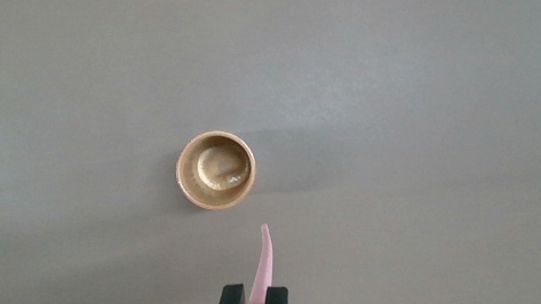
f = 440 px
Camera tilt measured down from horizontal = 88°
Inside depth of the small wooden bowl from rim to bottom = 4.1 in
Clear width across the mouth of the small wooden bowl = 2.9 in
